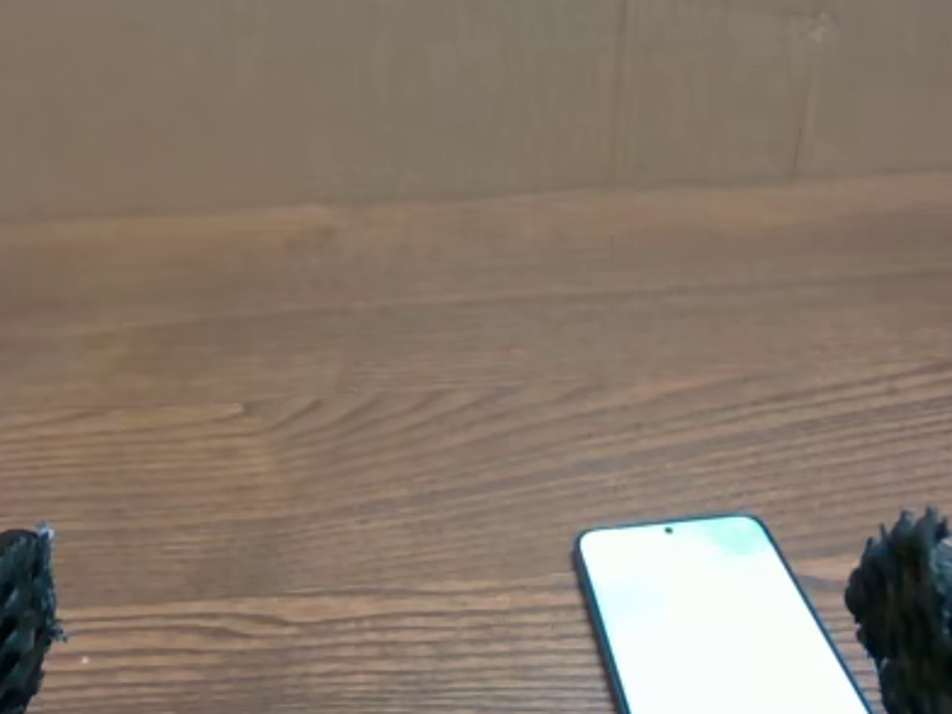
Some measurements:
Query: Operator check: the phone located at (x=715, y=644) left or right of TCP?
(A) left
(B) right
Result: B
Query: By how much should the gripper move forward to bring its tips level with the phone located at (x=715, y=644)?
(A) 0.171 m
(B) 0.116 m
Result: B
